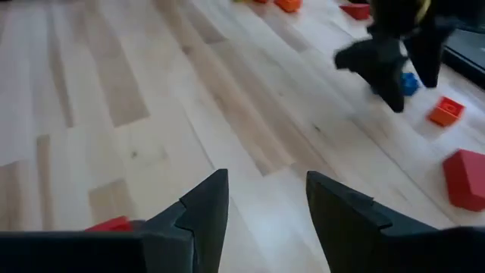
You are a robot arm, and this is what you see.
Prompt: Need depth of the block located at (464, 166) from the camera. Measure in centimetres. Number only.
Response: 27.2

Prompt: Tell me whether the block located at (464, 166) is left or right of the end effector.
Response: right

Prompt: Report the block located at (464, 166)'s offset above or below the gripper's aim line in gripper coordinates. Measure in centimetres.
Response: down: 7.2

